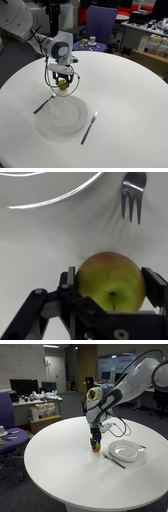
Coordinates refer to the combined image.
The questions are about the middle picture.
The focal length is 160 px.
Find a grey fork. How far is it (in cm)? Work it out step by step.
Pixel: (134, 186)
Endpoints: (121, 195), (142, 198)
Size in pixels = sqrt((142 - 121)^2 + (198 - 195)^2) = 21 px
Real size ≈ 2.4 cm
Depth = focal length * real size / size in pixels = 160 * 2.4 / 21 = 18.3 cm
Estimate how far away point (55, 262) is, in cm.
18.9
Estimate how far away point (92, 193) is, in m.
0.175
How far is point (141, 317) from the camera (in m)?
0.086
